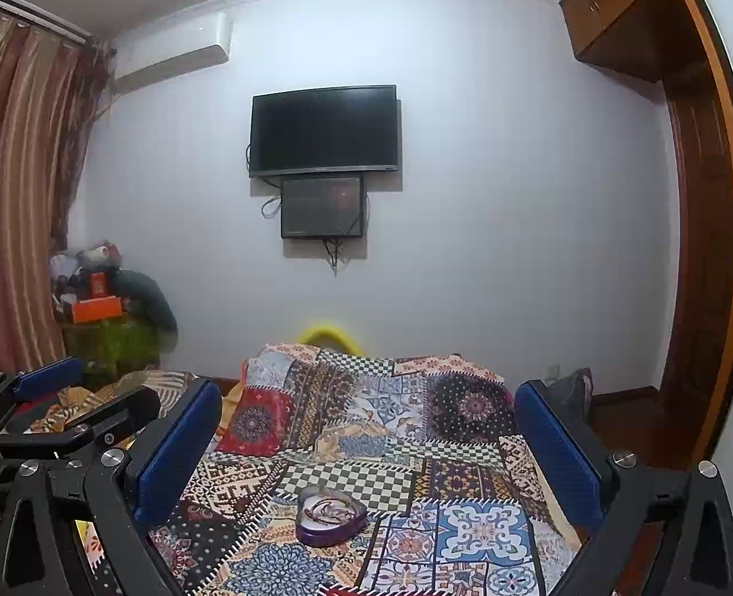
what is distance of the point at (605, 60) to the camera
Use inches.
49.5 inches

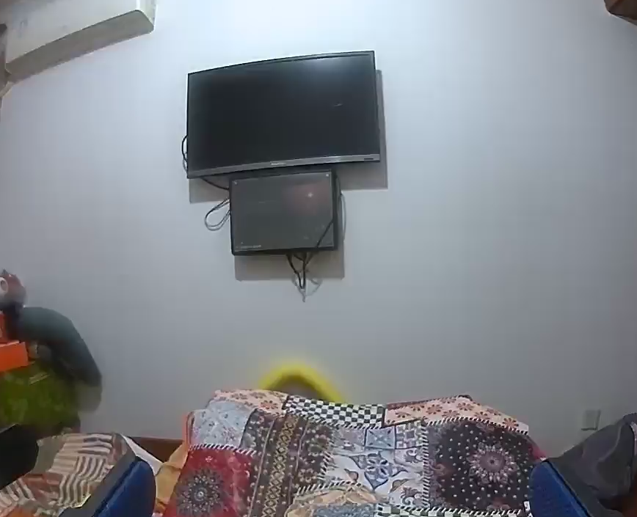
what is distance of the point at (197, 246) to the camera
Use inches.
68.4 inches

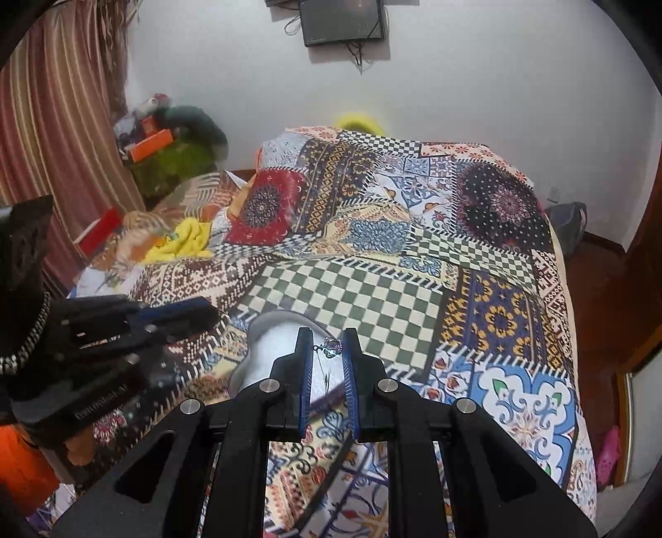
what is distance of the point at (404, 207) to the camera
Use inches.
19.7 inches

